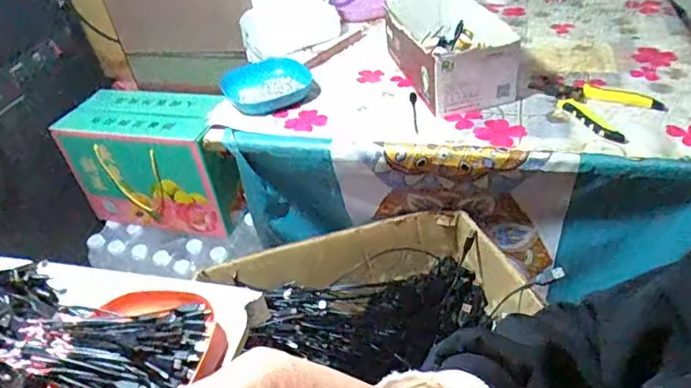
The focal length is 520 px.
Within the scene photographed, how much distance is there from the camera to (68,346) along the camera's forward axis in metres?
0.467

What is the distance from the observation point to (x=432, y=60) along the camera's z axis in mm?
685

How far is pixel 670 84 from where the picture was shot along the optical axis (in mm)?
743

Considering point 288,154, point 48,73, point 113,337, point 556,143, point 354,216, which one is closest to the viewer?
point 113,337

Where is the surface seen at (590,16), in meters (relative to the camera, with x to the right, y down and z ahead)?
(0.448, -0.325, 0.954)

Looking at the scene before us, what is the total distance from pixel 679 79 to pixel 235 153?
651mm

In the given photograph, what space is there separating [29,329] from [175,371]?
16.0 cm

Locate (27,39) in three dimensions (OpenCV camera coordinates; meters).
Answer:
(-0.582, -0.283, 0.947)

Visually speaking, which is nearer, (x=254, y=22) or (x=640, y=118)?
(x=640, y=118)

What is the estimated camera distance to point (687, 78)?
29.26 inches

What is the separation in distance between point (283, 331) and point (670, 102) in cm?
59.8

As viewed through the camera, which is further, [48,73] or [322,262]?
[48,73]

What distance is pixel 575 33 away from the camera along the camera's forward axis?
908 mm

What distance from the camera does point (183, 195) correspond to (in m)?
1.003

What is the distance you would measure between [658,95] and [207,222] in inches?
31.22

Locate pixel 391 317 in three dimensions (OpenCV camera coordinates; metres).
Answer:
(0.063, 0.168, 0.709)

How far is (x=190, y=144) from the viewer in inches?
35.56

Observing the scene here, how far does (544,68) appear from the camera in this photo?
31.64 inches

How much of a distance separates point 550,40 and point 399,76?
0.273m

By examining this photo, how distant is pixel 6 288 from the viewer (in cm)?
51.6

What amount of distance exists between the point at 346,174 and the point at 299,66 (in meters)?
0.218

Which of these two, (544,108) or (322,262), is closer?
(544,108)

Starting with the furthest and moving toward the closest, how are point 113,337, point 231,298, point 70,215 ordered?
point 70,215, point 231,298, point 113,337
